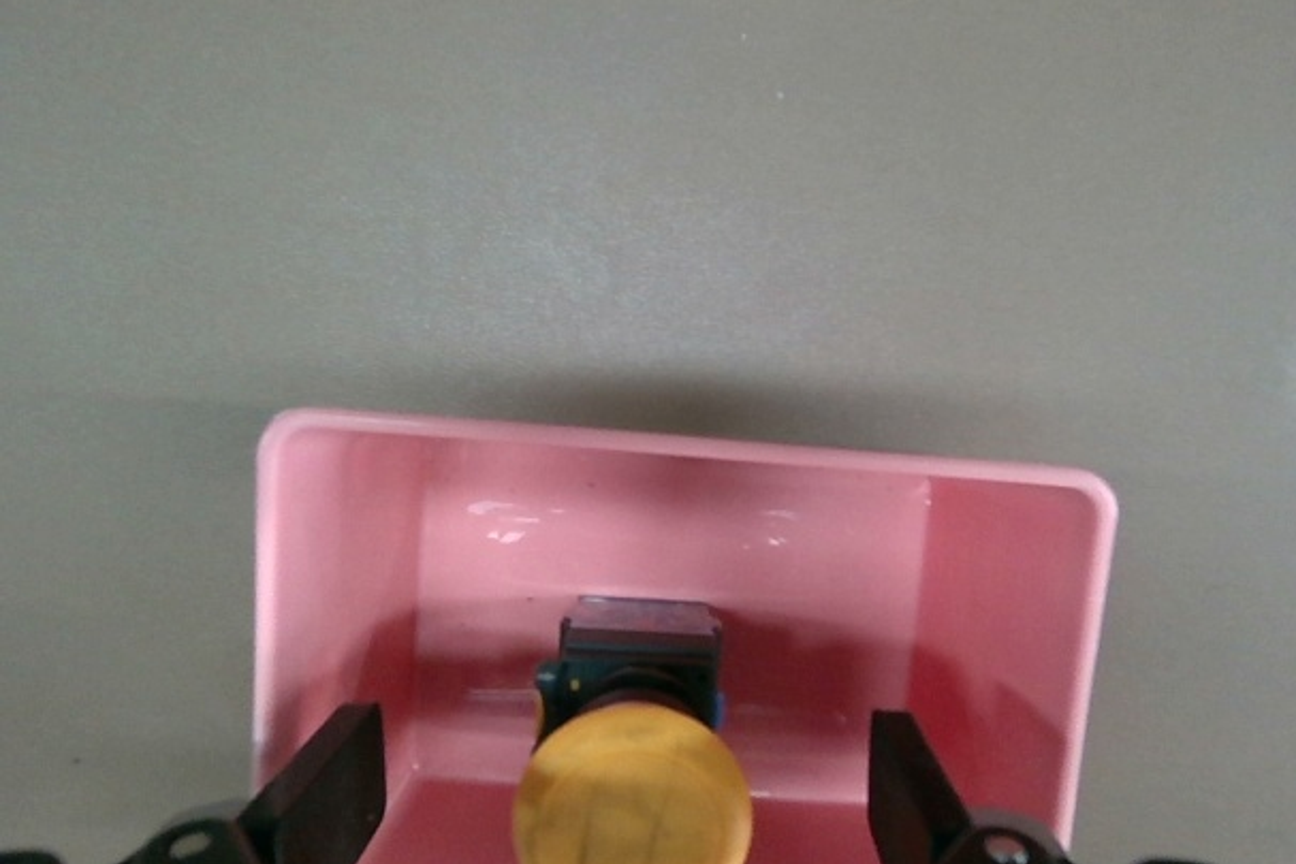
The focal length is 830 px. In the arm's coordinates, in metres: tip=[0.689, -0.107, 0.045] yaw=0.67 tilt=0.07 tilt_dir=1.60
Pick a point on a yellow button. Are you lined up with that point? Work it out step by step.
Yellow button: at (633, 822)
Going straight down, the gripper lands at: (634, 730)
Gap right in the picture ≈ 0.000 m
Gap up in the picture ≈ 0.000 m
Picture right, in the arm's axes = (cos(yaw), sin(yaw)) = (cos(0.67), sin(0.67)) = (0.784, 0.621)
Picture up, in the arm's axes = (-sin(yaw), cos(yaw)) = (-0.621, 0.784)
Move = gap right × picture right + gap up × picture up = 0.000 × (0.784, 0.621) + 0.000 × (-0.621, 0.784) = (0.000, 0.000) m
New position = tip + move = (0.689, -0.107) + (0.000, 0.000) = (0.689, -0.107) m
Distance to move = √(0.000² + 0.000²) = 0.000 m
Lined up (within 0.02 m)? 0.000 < 0.02, so yes
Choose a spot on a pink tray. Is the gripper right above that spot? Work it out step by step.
Pink tray: at (430, 549)
Going straight down, the gripper lands at: (634, 730)
Gap right in the picture ≈ -0.050 m
Gap up in the picture ≈ 0.028 m
Picture right, in the arm's axes = (cos(yaw), sin(yaw)) = (cos(0.67), sin(0.67)) = (0.784, 0.621)
Picture up, in the arm's axes = (-sin(yaw), cos(yaw)) = (-0.621, 0.784)
Move = gap right × picture right + gap up × picture up = -0.050 × (0.784, 0.621) + 0.028 × (-0.621, 0.784) = (-0.057, -0.009) m
New position = tip + move = (0.689, -0.107) + (-0.057, -0.009) = (0.632, -0.116) m
Distance to move = √((-0.057)² + (-0.009)²) = 0.058 m
Lined up (within 0.02 m)? 0.058 ≥ 0.02, so no
